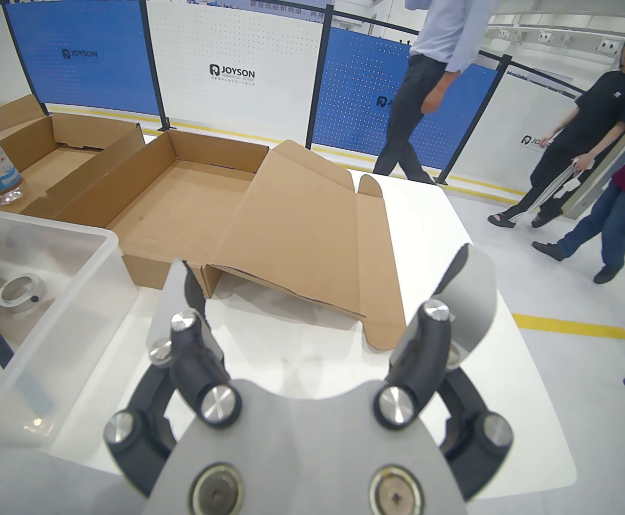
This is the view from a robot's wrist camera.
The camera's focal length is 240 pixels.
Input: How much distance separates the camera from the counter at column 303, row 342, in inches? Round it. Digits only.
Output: 11
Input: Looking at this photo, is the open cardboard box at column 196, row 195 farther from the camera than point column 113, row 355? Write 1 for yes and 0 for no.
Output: 1
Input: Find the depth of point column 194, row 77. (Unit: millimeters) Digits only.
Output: 2030
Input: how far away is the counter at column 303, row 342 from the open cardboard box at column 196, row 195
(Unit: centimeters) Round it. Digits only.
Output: 33
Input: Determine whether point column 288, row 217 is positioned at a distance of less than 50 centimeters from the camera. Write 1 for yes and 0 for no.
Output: 1
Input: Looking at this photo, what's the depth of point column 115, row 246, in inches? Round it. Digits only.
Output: 9
